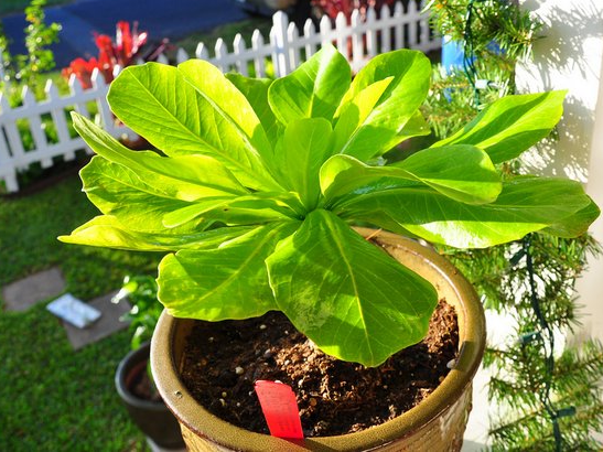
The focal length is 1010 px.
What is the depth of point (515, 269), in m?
1.532
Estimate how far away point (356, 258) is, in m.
1.230
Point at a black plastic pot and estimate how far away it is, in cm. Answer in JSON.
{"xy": [147, 408], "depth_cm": 222.5}
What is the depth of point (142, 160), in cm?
124.6
